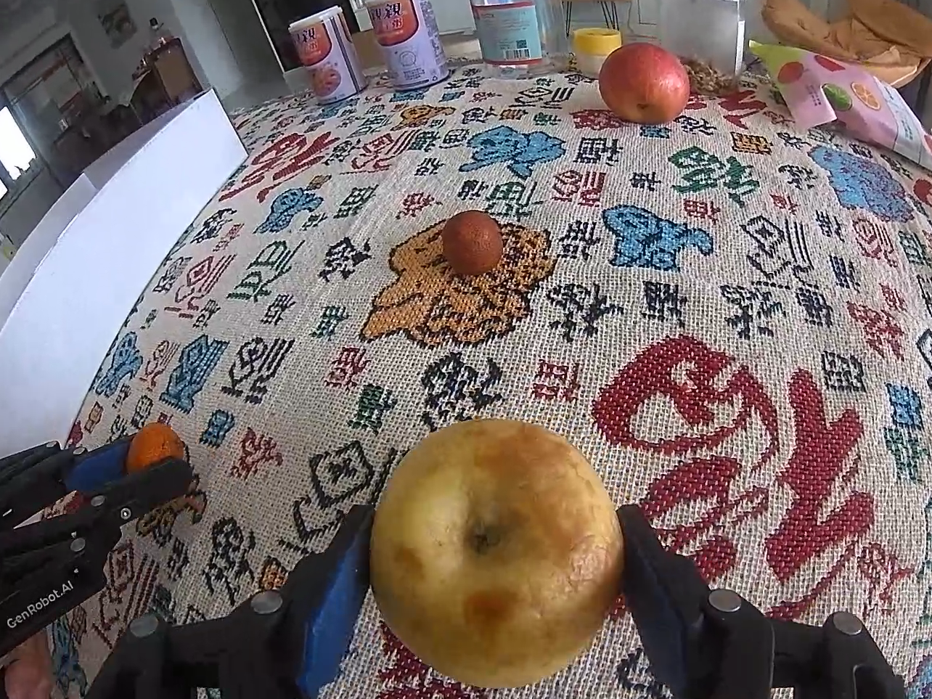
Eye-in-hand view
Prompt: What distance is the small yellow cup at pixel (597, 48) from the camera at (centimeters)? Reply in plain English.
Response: The distance between the lens and the small yellow cup at pixel (597, 48) is 31.5 cm.

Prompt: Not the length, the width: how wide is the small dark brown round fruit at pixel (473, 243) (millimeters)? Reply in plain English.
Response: To grasp the small dark brown round fruit at pixel (473, 243), the gripper must open about 28 mm.

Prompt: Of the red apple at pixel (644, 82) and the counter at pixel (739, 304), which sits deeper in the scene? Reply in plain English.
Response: Ranking the red apple at pixel (644, 82) and the counter at pixel (739, 304) by depth, the farther comes out as the red apple.

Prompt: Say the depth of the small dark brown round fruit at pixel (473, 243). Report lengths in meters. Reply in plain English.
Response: The small dark brown round fruit at pixel (473, 243) appears at a camera distance of 0.196 m.

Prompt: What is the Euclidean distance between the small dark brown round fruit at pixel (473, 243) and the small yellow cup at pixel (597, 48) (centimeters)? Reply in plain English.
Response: The vector from the small dark brown round fruit at pixel (473, 243) to the small yellow cup at pixel (597, 48) has a length of 30.1 cm.

